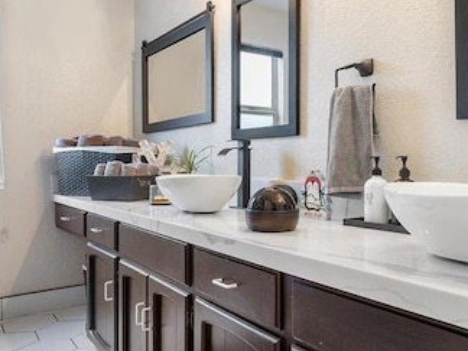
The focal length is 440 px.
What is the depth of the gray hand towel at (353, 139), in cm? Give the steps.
Edges: (353, 84), (347, 193)
Real span ≈ 37.9 cm
Span in the image = √((353 − 347)² + (193 − 84)²) = 109 px
Distance from the camera = focal length × real span / span in the image = 440 × 37.9 / 109 = 153.0 cm
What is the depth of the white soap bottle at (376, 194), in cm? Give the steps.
Edges: (374, 156), (376, 224)
Real span ≈ 21.6 cm
Span in the image = √((376 − 374)² + (224 − 156)²) = 68 px
Distance from the camera = focal length × real span / span in the image = 440 × 21.6 / 68 = 139.8 cm
